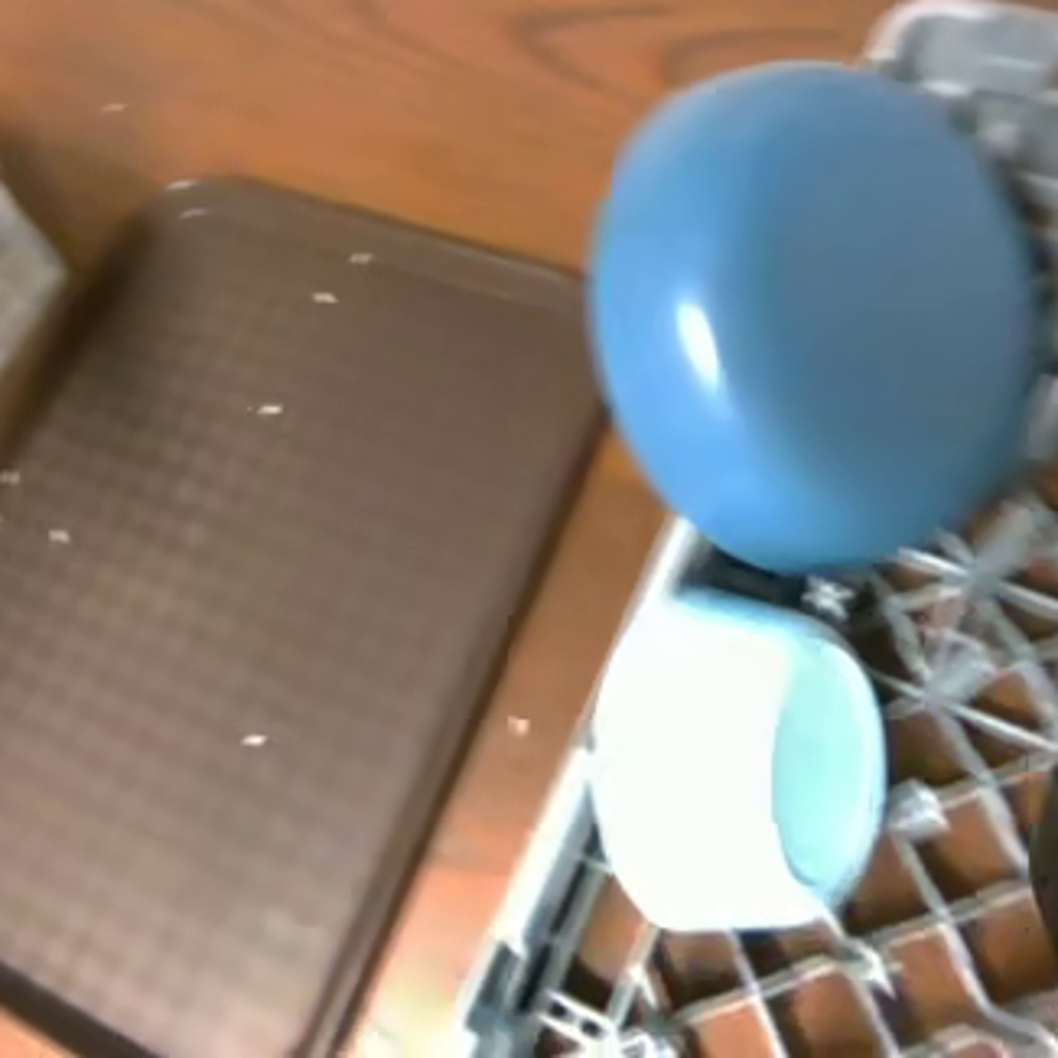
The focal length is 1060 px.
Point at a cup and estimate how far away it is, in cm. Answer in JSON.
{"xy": [734, 750], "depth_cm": 32.4}
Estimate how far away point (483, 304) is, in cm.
54.6
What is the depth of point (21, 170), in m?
0.65
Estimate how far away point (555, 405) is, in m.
0.52
